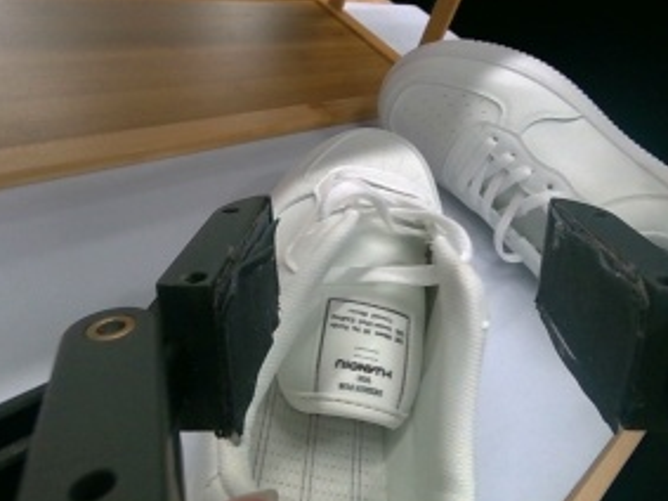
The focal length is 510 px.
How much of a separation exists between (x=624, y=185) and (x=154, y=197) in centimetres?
27.7

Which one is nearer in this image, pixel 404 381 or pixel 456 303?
pixel 456 303

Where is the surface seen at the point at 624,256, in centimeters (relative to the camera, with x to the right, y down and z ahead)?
(4.8, 0.1, 8.0)

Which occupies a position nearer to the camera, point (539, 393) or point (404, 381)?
point (404, 381)

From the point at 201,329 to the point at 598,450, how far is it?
0.863ft

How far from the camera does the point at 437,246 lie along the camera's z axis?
0.184m

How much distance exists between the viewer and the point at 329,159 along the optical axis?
0.269 meters

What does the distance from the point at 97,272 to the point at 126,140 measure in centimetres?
9.6

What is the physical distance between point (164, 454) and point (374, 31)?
23.03 inches

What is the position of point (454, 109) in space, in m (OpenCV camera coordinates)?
(0.081, -0.095, 0.339)

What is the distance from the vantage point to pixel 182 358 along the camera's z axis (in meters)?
0.081

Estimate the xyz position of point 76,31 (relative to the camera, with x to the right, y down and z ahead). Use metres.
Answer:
(-0.185, -0.158, 0.383)

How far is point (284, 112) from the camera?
383 mm

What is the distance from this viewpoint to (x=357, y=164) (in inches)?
10.45

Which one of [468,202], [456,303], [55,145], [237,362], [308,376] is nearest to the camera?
[237,362]

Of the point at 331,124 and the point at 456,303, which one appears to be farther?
the point at 331,124

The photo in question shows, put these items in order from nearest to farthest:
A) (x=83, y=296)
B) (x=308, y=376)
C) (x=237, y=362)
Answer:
(x=237, y=362)
(x=308, y=376)
(x=83, y=296)

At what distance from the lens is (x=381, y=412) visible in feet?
0.599

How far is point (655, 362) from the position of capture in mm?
75

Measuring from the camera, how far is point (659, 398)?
7.7 centimetres

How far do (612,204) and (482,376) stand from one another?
0.419 feet

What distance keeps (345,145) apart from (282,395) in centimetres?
14.4

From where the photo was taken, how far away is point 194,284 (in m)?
0.077
